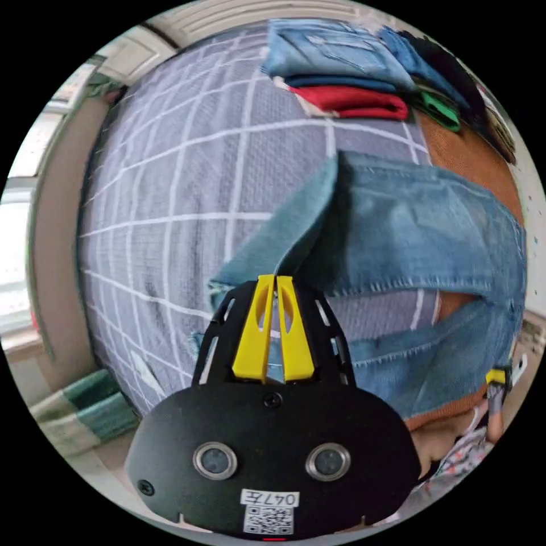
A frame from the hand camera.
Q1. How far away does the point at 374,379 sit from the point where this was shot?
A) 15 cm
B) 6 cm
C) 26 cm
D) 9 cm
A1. C

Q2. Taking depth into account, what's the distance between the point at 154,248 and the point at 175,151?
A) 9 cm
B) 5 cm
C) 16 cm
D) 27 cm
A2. D

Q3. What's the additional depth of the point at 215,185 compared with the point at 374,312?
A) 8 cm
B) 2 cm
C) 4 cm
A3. C

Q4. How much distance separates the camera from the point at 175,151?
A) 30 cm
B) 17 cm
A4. A

